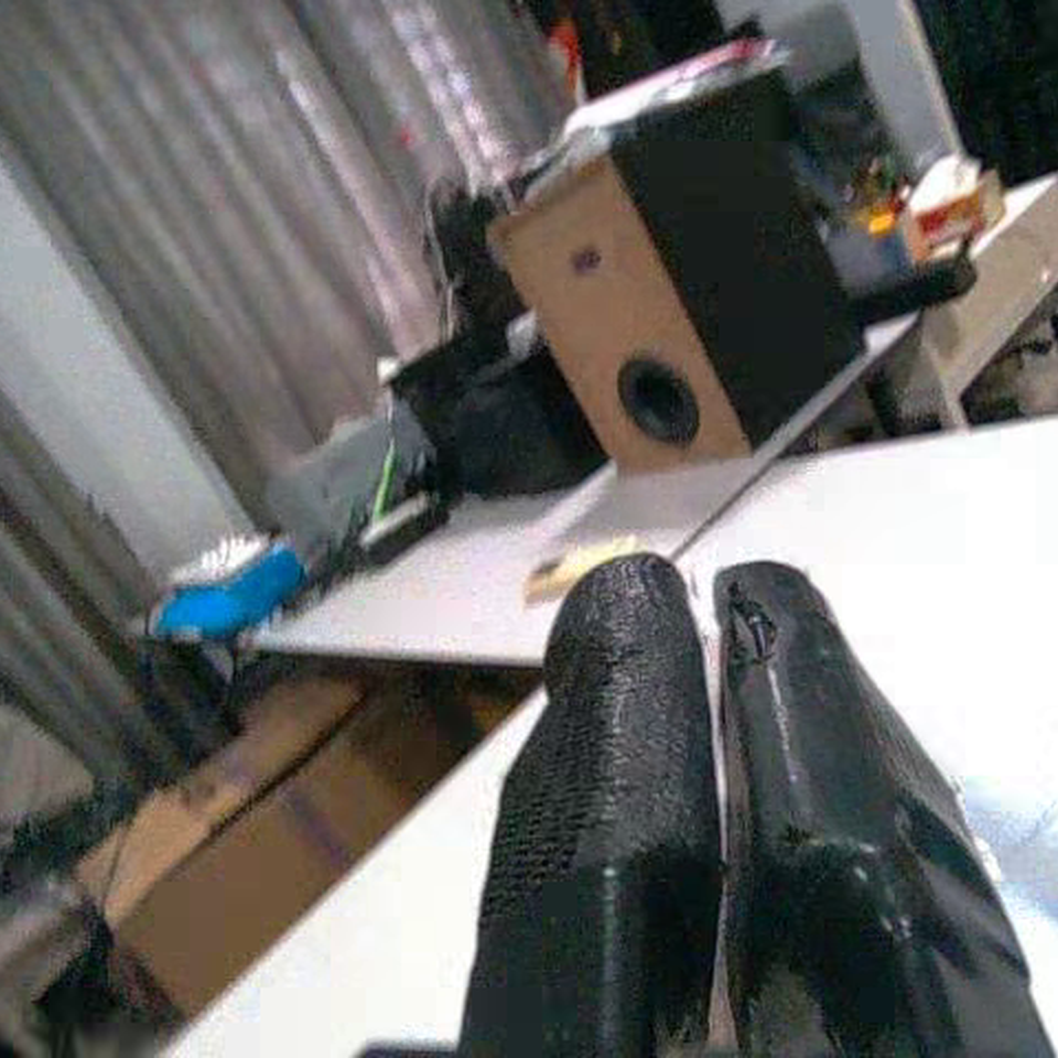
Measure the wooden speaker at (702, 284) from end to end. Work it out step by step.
Physical span ≈ 32.6 cm
Edge pixels: (620, 129), (777, 424)
Span in pixels = √((777 − 620)² + (424 − 129)²) = 334 px
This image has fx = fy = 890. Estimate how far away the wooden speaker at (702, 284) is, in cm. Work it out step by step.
Distance from the camera = focal length × physical span / span in pixels = 890 × 32.6 / 334 = 86.9 cm
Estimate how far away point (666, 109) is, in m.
0.84
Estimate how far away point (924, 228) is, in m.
1.26
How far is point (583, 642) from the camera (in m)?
0.08
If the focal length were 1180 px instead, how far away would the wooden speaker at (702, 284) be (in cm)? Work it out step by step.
Distance from the camera = focal length × physical span / span in pixels = 1180 × 32.6 / 334 = 115.2 cm
